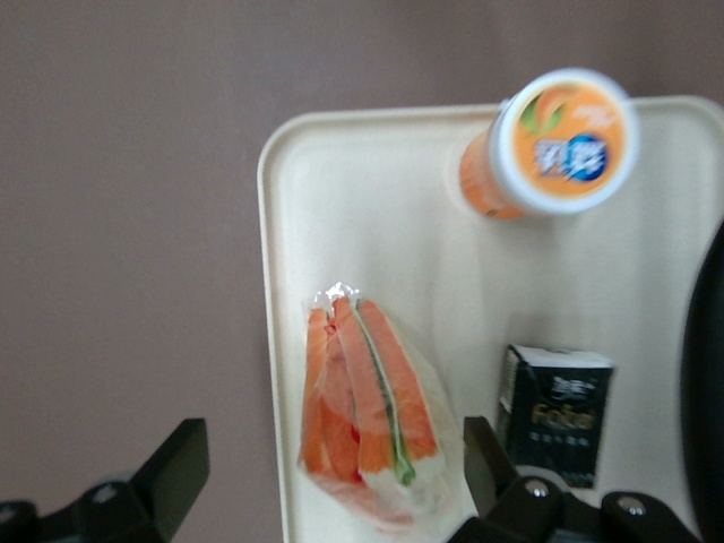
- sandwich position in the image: [368, 424]
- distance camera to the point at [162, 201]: 25 cm
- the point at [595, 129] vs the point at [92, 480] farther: the point at [92, 480]
